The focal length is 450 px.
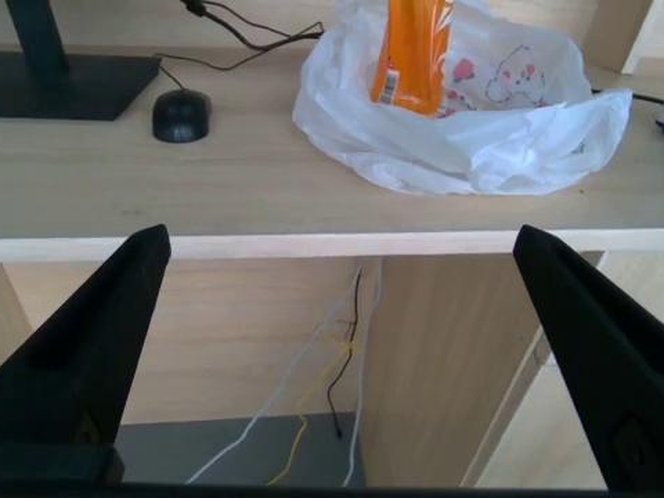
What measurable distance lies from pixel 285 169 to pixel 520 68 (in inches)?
11.04

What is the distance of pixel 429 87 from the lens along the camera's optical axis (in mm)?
434

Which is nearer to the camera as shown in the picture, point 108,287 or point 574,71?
point 108,287

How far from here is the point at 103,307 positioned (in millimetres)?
94

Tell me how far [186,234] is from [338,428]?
98.4 cm

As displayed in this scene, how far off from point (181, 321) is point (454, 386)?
1.941ft

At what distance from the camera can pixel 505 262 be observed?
467 mm

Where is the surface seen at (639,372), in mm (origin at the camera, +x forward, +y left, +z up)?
(83, -55, -22)

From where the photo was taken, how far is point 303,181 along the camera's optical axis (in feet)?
1.180

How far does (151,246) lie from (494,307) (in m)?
0.437

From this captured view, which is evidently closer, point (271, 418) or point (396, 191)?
point (396, 191)

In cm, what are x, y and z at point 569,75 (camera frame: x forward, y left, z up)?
(41.8, -21.2, 15.5)

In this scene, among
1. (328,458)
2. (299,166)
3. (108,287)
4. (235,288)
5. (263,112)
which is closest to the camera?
(108,287)

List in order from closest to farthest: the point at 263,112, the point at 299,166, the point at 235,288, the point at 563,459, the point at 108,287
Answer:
1. the point at 108,287
2. the point at 299,166
3. the point at 263,112
4. the point at 563,459
5. the point at 235,288

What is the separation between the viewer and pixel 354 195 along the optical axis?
0.346 m

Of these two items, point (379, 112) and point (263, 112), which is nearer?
point (379, 112)

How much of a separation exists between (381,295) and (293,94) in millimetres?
482

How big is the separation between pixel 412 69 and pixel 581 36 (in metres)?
0.484

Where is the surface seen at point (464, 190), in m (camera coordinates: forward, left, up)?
(0.343, -0.098, 0.043)

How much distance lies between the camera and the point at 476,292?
52.5cm

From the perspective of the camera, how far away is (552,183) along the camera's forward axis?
35.0 centimetres

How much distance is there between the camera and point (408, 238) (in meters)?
0.309

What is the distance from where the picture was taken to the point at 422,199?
346 mm
